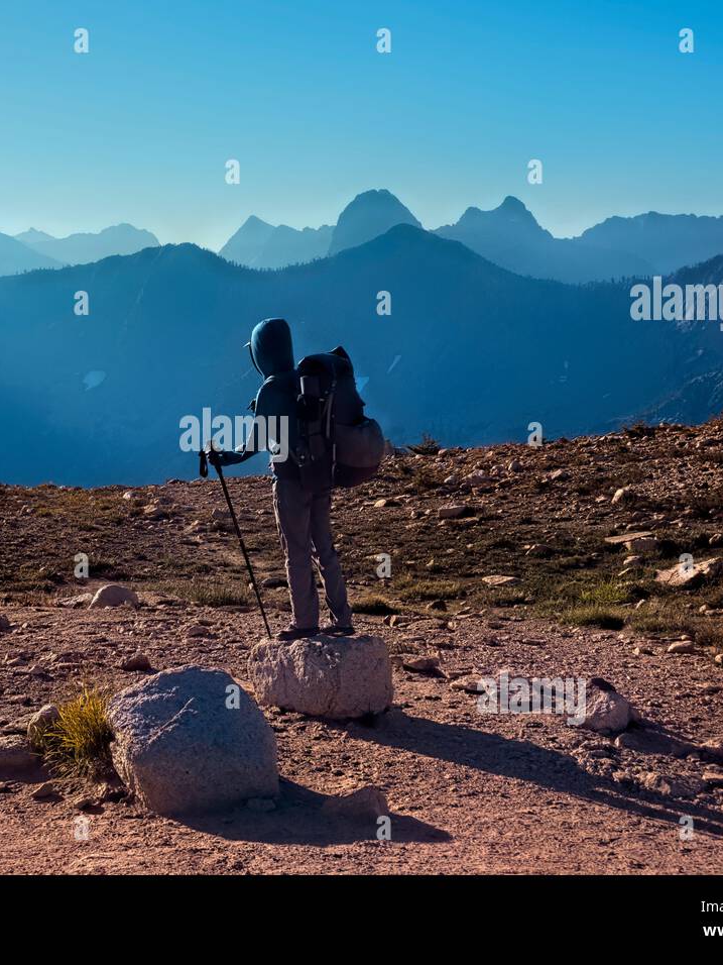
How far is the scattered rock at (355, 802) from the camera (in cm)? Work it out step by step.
Edge pixels: (322, 811), (386, 795)
True size ≈ 39.3 cm
Size in pixels = √((386 − 322)² + (811 − 795)²) = 66 px
Focal length ≈ 900 px
Depth = focal length × true size ÷ size in pixels = 900 × 39.3 ÷ 66 = 535.9 cm
